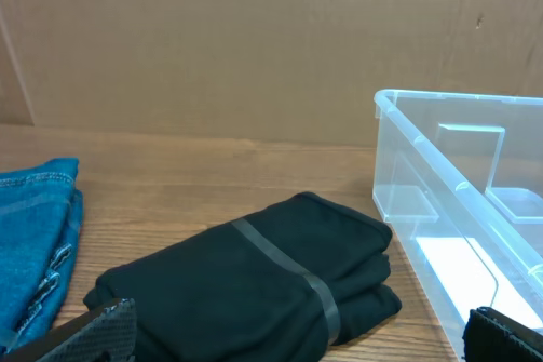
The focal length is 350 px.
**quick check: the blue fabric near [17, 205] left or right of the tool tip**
Left.

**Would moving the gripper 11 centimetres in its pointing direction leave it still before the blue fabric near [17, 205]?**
Yep.

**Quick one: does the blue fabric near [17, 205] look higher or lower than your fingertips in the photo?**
Higher.

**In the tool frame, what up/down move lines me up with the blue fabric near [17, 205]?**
8.0 centimetres down.

